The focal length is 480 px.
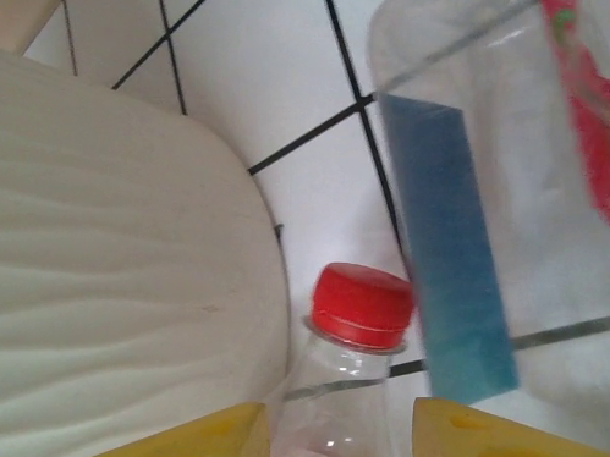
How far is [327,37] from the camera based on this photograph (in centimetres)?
20.0

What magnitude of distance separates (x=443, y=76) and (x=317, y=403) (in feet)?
0.435

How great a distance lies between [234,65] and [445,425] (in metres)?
0.203

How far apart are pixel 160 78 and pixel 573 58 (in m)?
0.212

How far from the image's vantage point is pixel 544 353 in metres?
0.140

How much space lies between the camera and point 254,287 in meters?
0.191

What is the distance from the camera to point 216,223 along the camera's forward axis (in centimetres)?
18.6

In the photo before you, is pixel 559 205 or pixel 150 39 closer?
pixel 559 205

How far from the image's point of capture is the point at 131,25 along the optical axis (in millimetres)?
297

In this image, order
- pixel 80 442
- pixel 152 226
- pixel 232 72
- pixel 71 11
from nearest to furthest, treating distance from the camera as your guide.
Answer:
pixel 80 442 → pixel 152 226 → pixel 232 72 → pixel 71 11

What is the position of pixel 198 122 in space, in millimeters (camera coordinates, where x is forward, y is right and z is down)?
(241, -52, -52)

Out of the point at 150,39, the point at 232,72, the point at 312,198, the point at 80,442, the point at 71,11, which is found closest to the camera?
the point at 80,442

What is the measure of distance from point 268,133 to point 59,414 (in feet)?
0.454

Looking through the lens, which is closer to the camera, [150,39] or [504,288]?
[504,288]

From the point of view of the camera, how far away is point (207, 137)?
8.73 inches

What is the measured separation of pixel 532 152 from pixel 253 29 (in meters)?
0.143

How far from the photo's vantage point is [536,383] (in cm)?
14.1

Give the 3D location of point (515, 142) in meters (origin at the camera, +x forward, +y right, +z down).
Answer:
(0.149, 0.066, -0.027)

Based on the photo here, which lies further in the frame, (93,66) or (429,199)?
(93,66)

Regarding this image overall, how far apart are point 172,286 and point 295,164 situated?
0.252 feet

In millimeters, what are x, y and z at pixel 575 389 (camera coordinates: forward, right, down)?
(133, 78, 46)

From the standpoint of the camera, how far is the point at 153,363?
150 mm

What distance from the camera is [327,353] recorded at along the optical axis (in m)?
0.186
